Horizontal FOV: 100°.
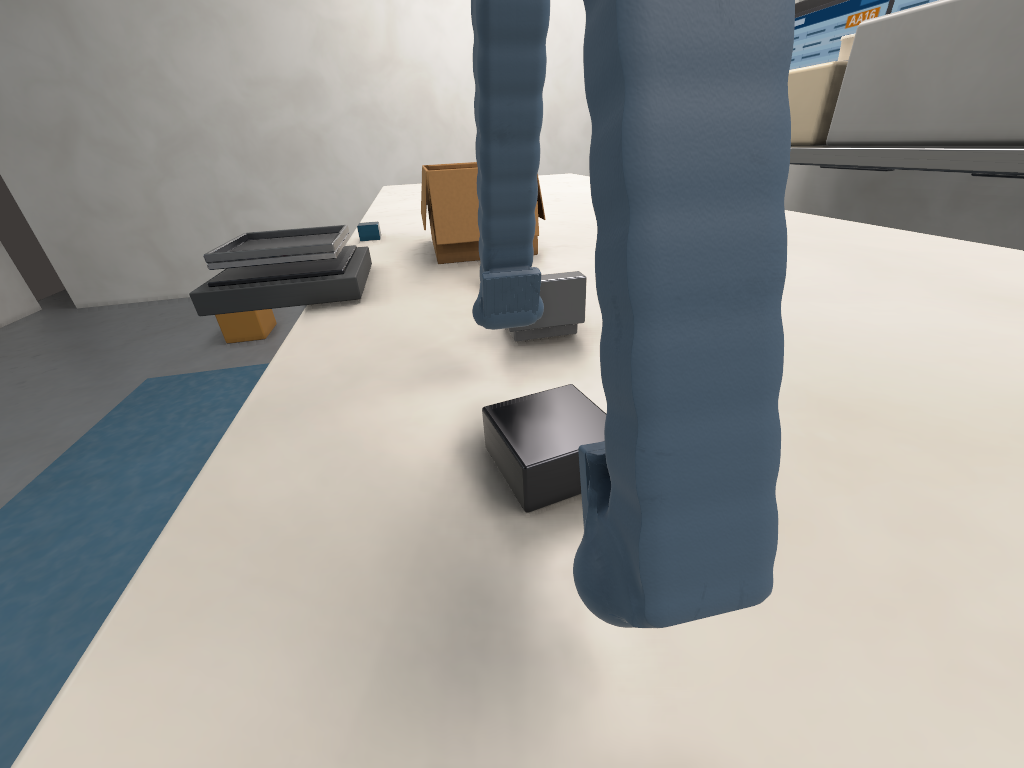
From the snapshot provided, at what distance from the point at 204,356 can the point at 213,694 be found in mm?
2759

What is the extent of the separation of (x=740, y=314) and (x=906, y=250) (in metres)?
0.75

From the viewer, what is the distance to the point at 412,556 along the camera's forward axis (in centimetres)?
19.4

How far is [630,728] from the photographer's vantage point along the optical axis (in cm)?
13.4

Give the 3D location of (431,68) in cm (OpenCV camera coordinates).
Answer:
(-56.7, -222.1, 302.4)

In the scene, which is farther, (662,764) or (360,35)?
(360,35)

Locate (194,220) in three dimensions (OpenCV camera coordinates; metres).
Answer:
(-2.338, -1.204, 3.163)

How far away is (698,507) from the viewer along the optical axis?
9.1 cm

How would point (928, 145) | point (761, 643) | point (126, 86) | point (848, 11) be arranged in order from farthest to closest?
1. point (126, 86)
2. point (848, 11)
3. point (928, 145)
4. point (761, 643)

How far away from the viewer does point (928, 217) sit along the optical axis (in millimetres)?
2501

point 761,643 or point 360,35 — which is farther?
point 360,35

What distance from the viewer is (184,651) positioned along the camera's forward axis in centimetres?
16.2

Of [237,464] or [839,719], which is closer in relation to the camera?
[839,719]

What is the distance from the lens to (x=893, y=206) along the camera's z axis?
267.7 centimetres

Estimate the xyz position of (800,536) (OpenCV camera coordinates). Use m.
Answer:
(0.130, 0.069, 0.194)

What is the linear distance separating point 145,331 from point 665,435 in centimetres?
361.5

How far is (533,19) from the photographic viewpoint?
0.19m

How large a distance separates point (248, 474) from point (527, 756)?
0.21m

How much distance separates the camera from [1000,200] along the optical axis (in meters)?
2.18

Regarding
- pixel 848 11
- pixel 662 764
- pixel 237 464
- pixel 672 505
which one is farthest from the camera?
pixel 848 11

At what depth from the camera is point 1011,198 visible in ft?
7.02

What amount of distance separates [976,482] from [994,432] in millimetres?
61

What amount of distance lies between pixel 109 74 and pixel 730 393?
4.16 metres
